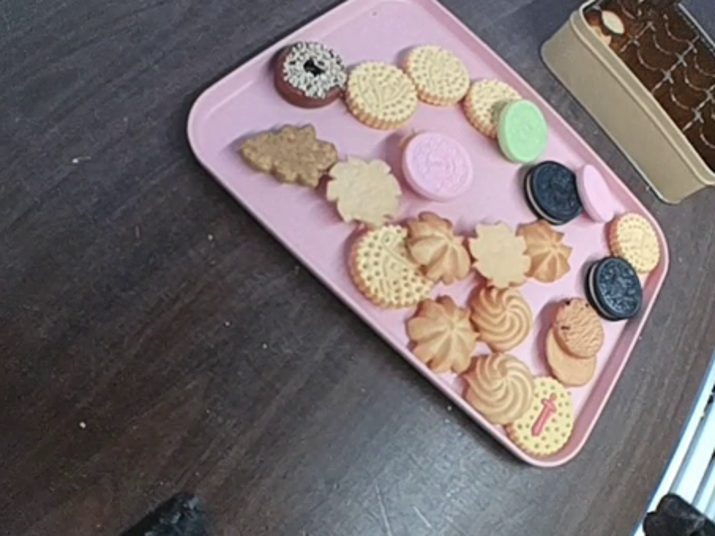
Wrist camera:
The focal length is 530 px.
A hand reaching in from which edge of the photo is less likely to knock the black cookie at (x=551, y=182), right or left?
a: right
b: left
b: left
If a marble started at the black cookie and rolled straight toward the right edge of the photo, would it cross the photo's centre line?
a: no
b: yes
a: no
